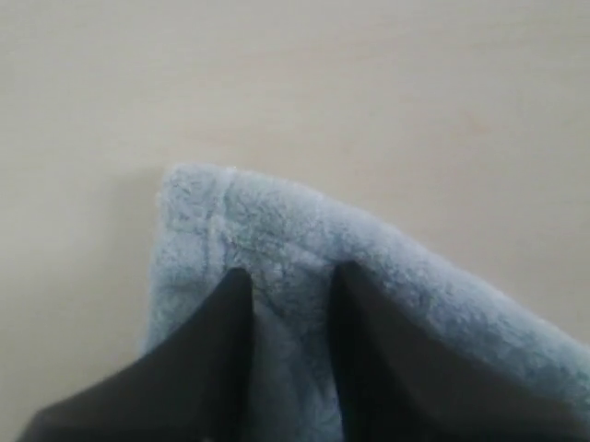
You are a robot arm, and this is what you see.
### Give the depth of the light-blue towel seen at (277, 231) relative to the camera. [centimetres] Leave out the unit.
11.4

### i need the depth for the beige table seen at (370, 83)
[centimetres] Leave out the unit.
11.2

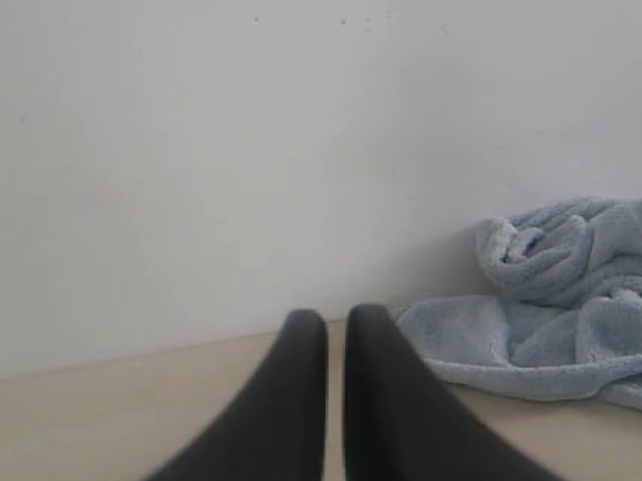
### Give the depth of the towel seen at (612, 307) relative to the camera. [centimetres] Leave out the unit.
55.3

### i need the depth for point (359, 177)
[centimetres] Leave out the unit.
67.5

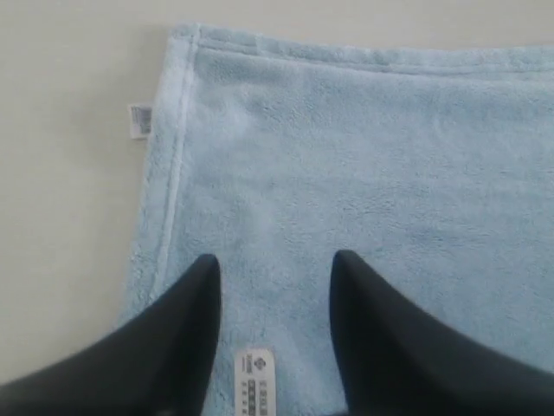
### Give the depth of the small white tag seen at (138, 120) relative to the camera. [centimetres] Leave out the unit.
30.4

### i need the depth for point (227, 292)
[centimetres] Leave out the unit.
24.6

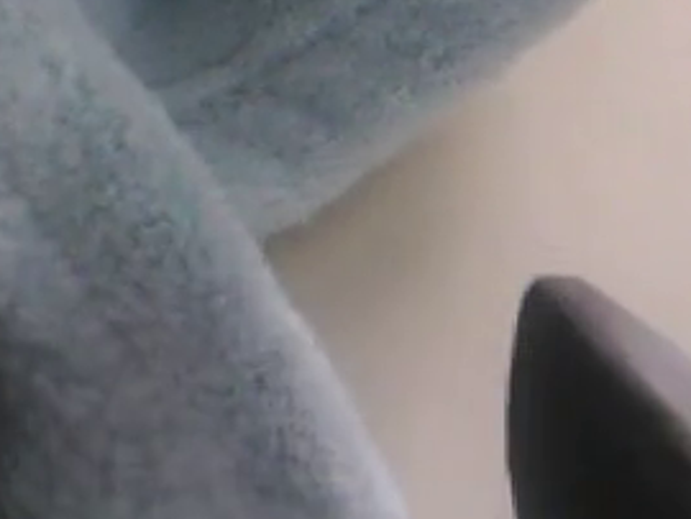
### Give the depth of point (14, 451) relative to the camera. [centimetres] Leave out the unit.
12.0

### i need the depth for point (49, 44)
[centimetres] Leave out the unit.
11.0

